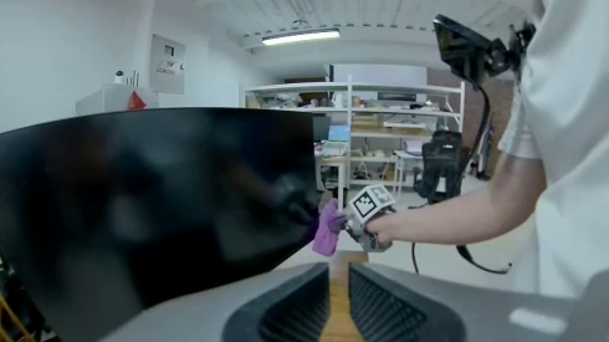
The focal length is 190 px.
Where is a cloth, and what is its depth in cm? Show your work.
Position in the image: (326, 241)
Opposite edges: (322, 253), (336, 200)
Size in pixels = √((336 − 322)² + (253 − 200)²) = 55 px
True size ≈ 16.6 cm
Depth = focal length × true size / size in pixels = 190 × 16.6 / 55 = 57.3 cm
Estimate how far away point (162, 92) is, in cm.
137.5
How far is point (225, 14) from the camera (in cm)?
198.7
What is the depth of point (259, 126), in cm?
33.9
